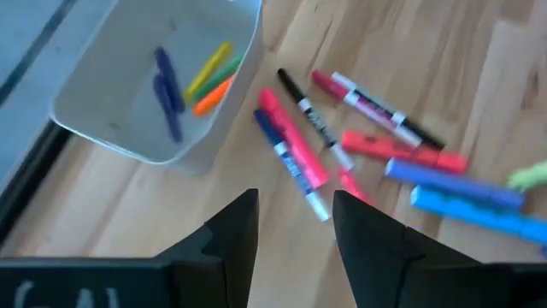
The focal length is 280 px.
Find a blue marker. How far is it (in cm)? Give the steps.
Location: (314, 199)
Edges: (257, 110), (327, 219)
Size in the image = sqrt((327 - 257)^2 + (219 - 110)^2) = 130 px
Real size: about 13.5 cm
Distance from the camera = focal length * real size / size in the image = 280 * 13.5 / 130 = 29.1 cm
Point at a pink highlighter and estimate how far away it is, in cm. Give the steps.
Location: (308, 161)
Edges: (262, 89), (323, 184)
Size in the image = sqrt((323 - 262)^2 + (184 - 89)^2) = 113 px
Real size: about 12.1 cm
Distance from the camera = focal length * real size / size in the image = 280 * 12.1 / 113 = 30.0 cm
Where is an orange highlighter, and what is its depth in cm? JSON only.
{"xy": [211, 99], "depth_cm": 30.7}
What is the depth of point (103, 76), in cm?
27.9
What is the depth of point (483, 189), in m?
0.25
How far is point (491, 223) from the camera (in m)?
0.24
